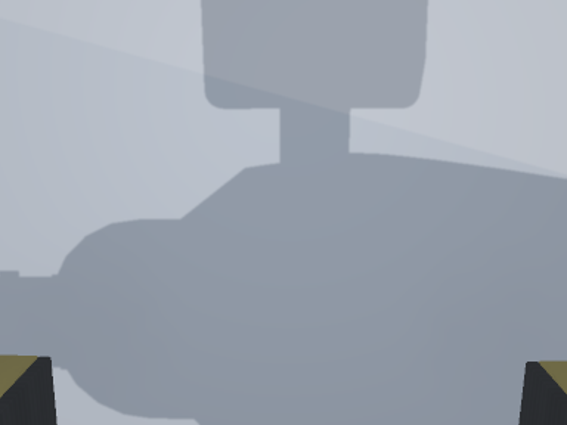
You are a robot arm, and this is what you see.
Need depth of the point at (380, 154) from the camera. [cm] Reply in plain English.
The distance from the camera to the point at (380, 154) is 13.5cm.
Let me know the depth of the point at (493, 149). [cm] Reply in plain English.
The distance from the camera to the point at (493, 149) is 13.4cm.
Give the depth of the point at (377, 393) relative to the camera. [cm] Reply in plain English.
The point at (377, 393) appears at a camera distance of 14.7cm.
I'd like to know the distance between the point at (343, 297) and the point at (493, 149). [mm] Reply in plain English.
The segment joining the point at (343, 297) and the point at (493, 149) has a length of 48mm.
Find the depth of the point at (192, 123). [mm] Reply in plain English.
The distance between the lens and the point at (192, 123) is 134mm.
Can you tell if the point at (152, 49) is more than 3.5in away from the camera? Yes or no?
yes
